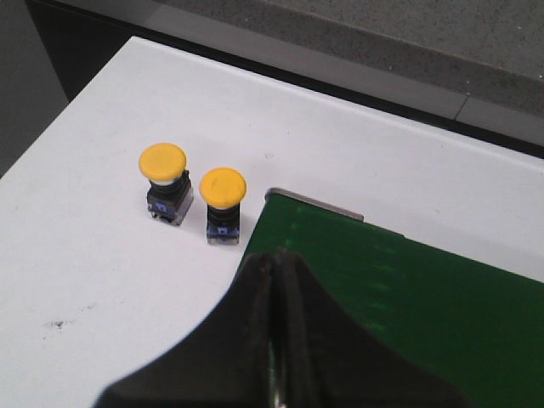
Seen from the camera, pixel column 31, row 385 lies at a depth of 31.0 cm.
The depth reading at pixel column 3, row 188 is 40.3 cm.
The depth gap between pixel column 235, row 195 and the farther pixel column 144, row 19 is 20.1 cm.
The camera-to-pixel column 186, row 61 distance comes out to 52.6 cm.
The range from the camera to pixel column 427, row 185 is 43.9 cm.
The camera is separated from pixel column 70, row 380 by 31.4 cm.
